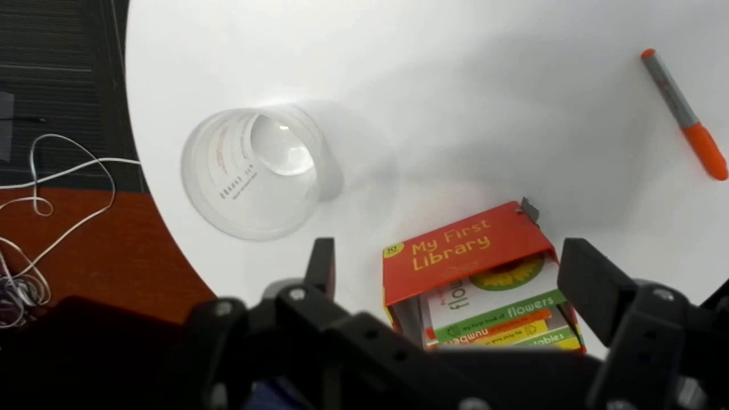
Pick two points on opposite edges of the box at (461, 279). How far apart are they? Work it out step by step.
Physical span ~ 13.4 cm
Endpoints: (385, 307), (552, 246)
Span in the image = sqrt((552 - 385)**2 + (307 - 246)**2) = 178 px
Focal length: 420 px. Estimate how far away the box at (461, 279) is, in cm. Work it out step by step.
Distance = focal length * physical span / span in the image = 420 * 13.4 / 178 = 31.6 cm
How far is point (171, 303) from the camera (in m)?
1.278
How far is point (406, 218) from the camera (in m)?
0.409
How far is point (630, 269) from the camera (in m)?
0.416
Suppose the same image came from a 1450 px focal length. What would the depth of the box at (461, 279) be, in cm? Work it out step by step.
Distance = focal length * physical span / span in the image = 1450 * 13.4 / 178 = 109.2 cm
